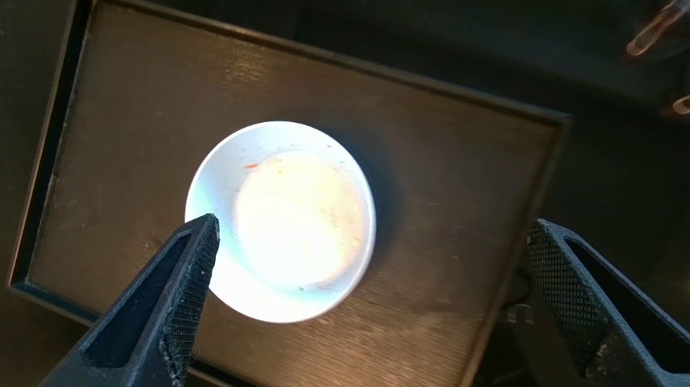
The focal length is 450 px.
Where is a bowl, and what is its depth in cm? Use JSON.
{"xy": [280, 185], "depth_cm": 31.5}
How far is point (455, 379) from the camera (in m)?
0.30
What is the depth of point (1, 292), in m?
0.39
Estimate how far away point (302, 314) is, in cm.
28.2
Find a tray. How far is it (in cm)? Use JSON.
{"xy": [171, 76], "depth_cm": 33.7}
